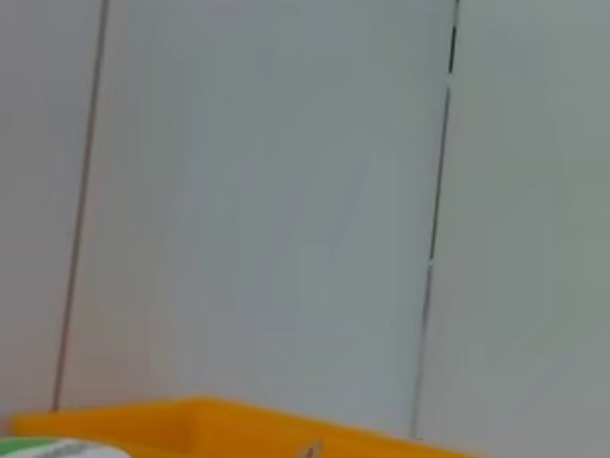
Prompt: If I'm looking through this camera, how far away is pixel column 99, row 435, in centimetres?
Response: 61.6 centimetres

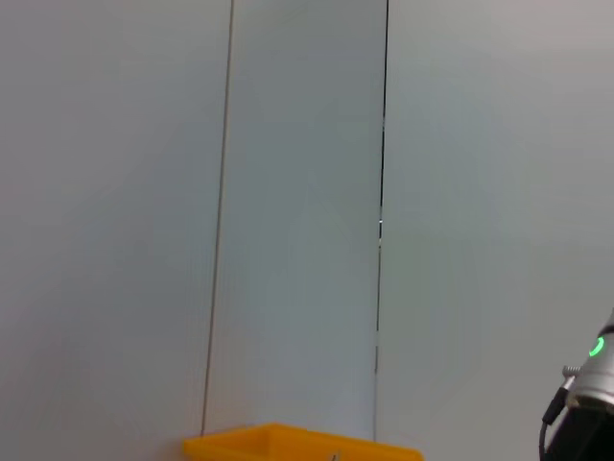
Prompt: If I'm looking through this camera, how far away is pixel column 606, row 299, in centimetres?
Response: 80.4 centimetres

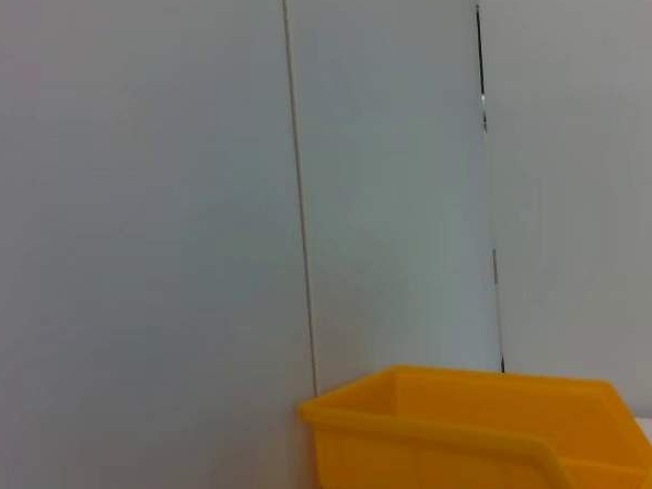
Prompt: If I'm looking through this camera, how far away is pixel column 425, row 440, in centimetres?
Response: 44.0 centimetres

